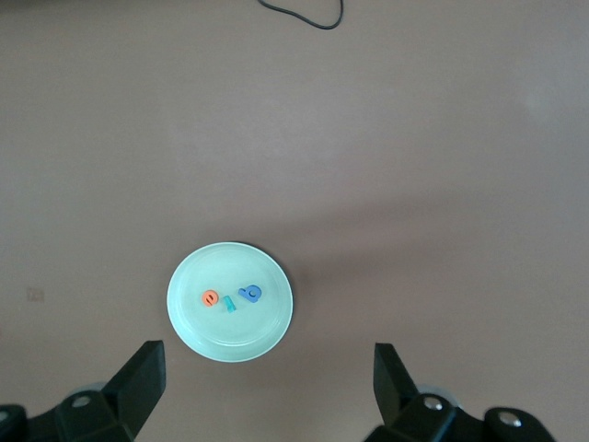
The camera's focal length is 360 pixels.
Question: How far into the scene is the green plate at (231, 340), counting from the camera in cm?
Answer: 58.9 centimetres

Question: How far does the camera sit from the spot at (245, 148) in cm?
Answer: 54.8 centimetres

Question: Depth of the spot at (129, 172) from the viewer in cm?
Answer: 55.6 centimetres

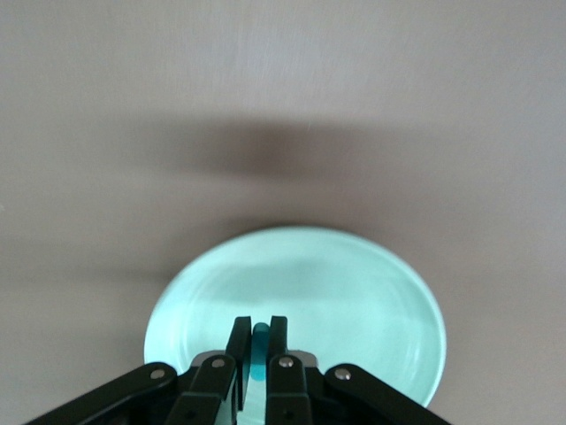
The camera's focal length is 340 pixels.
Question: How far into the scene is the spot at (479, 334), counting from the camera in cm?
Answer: 24.7 centimetres

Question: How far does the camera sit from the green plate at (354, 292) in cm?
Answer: 22.9 centimetres

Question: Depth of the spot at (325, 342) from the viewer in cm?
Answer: 24.4 centimetres

